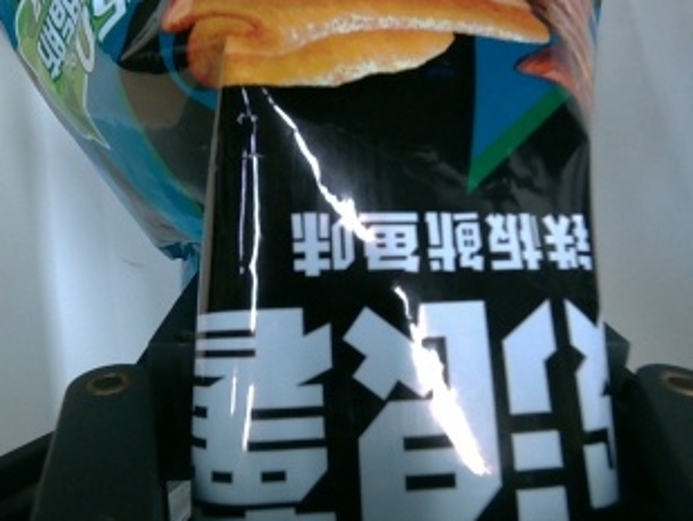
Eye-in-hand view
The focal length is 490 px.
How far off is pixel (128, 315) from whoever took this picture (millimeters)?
155 mm
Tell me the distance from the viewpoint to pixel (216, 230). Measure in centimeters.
6.1 cm
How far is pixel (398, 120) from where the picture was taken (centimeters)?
6.2 cm
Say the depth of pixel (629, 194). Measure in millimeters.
155 mm
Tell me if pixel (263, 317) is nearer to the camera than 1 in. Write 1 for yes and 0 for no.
0
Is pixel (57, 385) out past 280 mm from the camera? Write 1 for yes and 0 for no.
0
